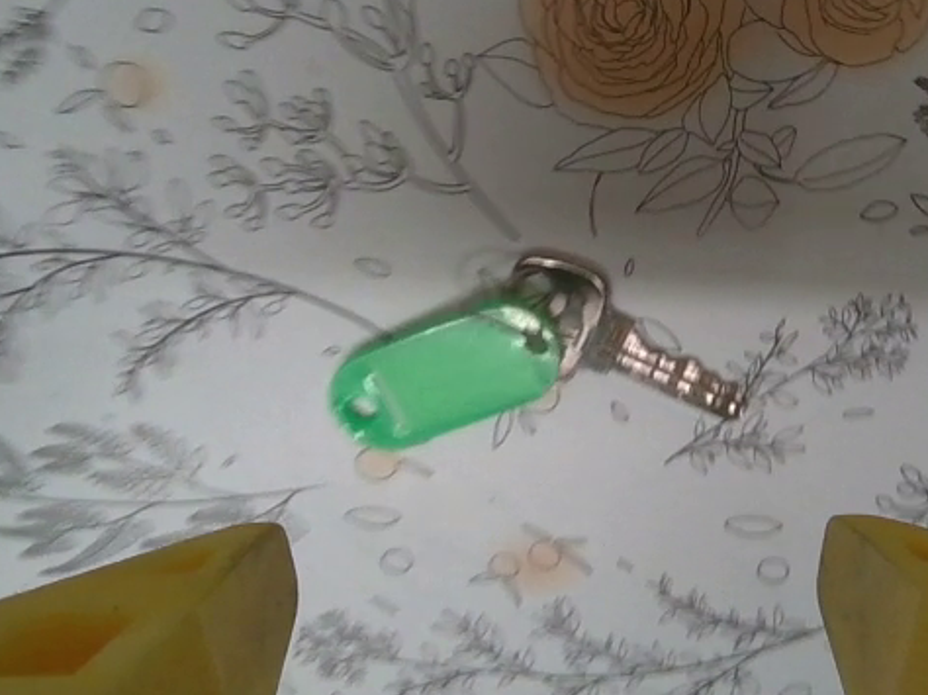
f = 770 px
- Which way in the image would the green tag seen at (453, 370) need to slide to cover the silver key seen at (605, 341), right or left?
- right
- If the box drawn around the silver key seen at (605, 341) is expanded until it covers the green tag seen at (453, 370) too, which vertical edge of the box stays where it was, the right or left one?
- right
